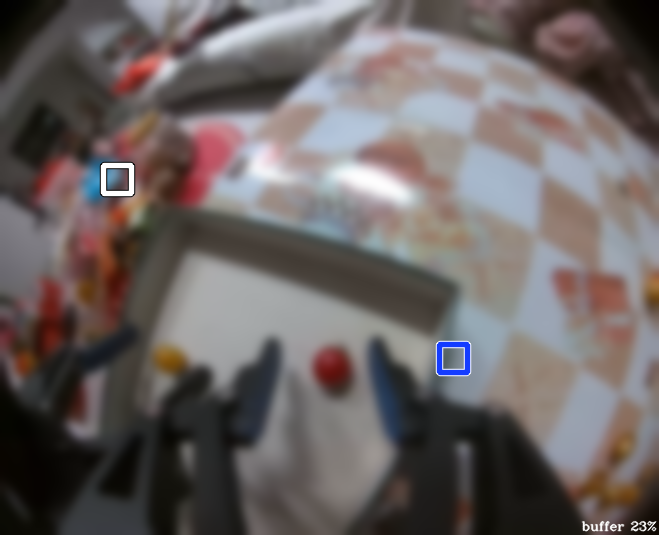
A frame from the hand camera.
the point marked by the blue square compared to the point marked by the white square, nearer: The point marked by the blue square.
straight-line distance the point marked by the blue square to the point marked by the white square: 81 cm.
